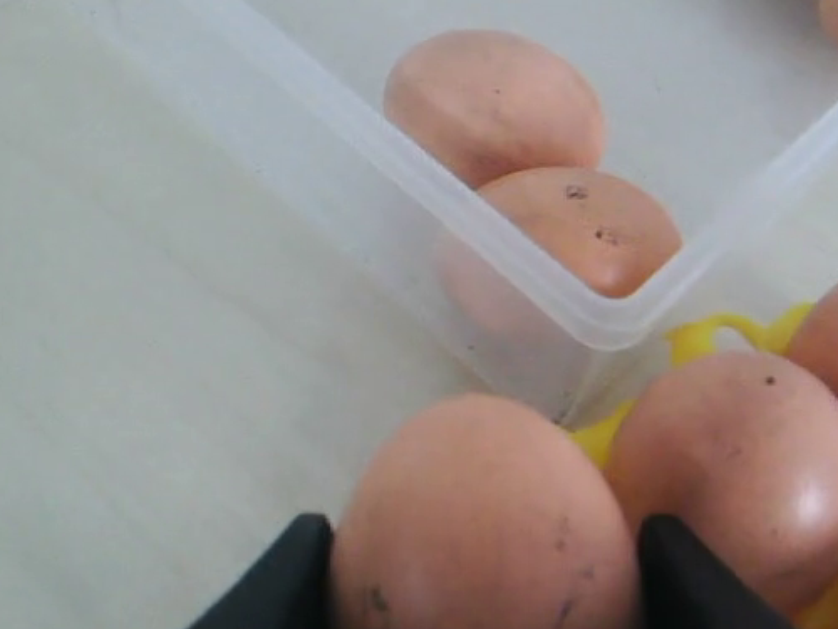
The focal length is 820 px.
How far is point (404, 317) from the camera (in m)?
0.215
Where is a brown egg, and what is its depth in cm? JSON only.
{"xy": [488, 619], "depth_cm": 8.8}
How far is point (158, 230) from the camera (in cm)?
22.7
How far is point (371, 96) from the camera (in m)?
0.262
